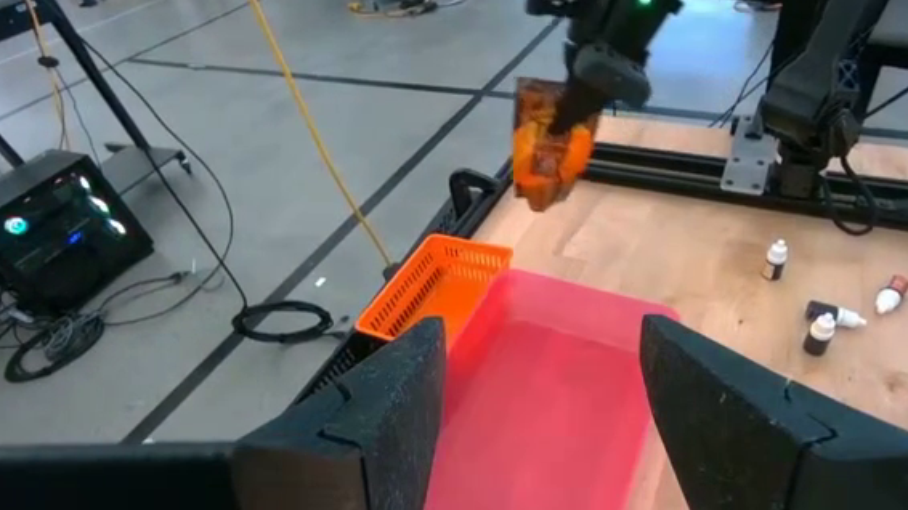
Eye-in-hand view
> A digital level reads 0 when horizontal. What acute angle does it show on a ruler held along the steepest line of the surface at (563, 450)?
2°
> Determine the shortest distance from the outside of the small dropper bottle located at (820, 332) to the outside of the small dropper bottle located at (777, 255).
8.3 centimeters
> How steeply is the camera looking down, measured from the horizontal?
42°
